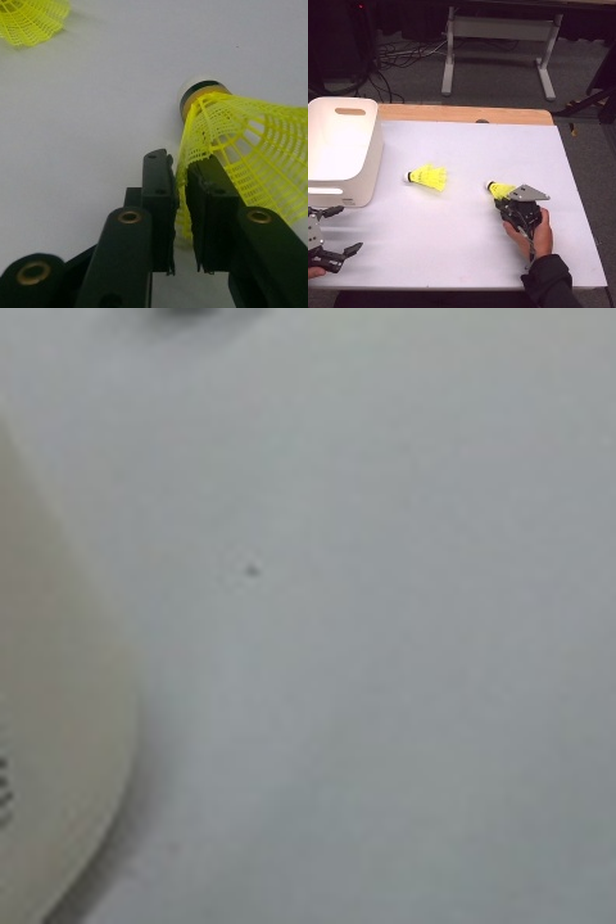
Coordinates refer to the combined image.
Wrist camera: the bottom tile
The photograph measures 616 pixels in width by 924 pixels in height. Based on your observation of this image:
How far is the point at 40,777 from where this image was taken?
0.163 m

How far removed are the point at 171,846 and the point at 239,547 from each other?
0.186 feet

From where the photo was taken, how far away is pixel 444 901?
0.162 m

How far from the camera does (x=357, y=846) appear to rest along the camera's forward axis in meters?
0.172

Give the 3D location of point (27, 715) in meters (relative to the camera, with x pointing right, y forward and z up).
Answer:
(-0.031, 0.161, -0.011)

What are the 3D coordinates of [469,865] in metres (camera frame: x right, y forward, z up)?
(0.020, 0.164, -0.030)

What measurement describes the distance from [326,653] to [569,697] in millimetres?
38

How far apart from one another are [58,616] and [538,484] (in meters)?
0.080

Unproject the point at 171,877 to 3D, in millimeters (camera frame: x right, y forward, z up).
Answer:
(-17, 178, -34)

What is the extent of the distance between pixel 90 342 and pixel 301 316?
0.152 feet

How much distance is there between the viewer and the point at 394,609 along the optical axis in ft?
0.650

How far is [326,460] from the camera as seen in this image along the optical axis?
0.228m

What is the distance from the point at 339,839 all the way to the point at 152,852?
0.026 meters

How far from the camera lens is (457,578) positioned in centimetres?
19.8

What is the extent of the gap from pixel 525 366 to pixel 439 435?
2.1 centimetres

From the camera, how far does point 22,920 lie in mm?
167

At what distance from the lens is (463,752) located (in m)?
0.176

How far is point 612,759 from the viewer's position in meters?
0.167
